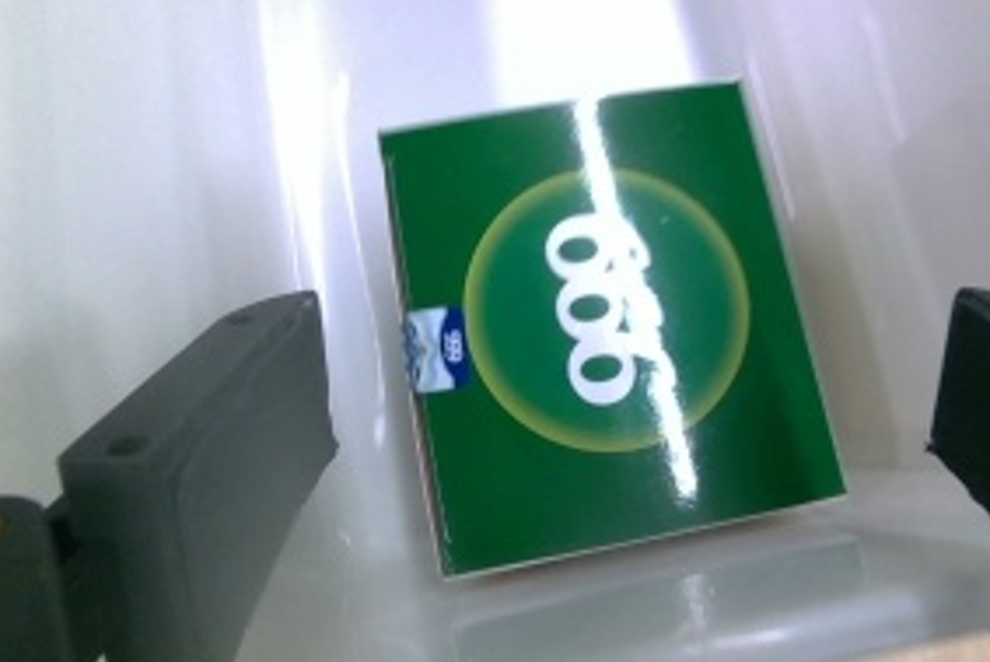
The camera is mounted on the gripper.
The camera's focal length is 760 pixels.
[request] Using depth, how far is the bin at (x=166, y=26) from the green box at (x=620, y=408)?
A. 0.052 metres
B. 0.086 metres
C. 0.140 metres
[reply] C.
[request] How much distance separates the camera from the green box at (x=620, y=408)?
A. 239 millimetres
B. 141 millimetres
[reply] B.
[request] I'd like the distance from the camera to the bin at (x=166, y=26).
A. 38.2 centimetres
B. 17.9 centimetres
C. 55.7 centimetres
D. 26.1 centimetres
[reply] B.
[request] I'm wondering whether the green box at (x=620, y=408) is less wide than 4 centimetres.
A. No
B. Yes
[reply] A.
